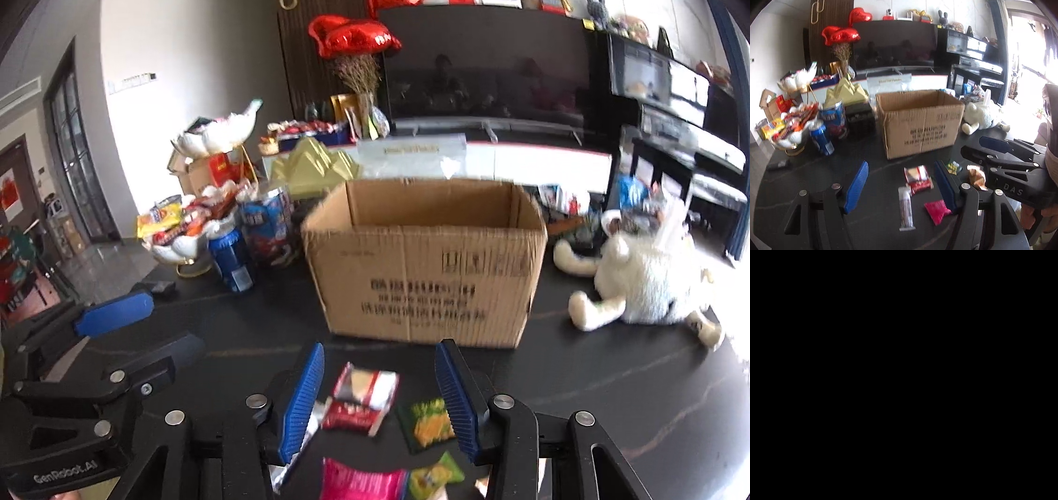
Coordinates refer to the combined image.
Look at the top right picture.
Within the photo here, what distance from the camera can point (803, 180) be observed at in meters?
0.255

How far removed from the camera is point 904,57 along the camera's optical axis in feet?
5.059

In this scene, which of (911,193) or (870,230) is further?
(911,193)

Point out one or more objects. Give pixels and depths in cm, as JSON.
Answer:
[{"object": "box", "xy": [920, 122], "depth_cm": 30.5}, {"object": "silver stick pack", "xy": [906, 206], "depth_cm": 22.3}, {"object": "pink packet", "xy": [937, 211], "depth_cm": 20.3}, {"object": "dark table", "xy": [822, 174], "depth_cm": 28.7}, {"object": "red-and-white packet", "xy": [918, 180], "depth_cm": 29.1}]

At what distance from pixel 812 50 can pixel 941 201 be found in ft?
6.726

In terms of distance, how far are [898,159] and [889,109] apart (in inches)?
6.80

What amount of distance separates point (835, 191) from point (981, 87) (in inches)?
83.67

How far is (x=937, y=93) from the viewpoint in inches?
17.35

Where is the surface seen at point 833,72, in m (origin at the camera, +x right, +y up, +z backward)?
(-0.930, 0.716, -1.318)

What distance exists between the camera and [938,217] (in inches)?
7.66

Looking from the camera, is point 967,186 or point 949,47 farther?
point 949,47

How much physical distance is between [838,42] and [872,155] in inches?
54.72

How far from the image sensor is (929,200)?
0.817 feet

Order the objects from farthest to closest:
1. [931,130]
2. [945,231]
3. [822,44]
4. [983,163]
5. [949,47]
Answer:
[949,47], [822,44], [931,130], [945,231], [983,163]

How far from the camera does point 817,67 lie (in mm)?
1292

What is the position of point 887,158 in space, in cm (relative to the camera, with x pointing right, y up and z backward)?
(-5.0, -9.9, -35.2)

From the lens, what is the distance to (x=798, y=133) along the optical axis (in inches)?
10.97

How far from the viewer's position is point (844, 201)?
0.195 feet
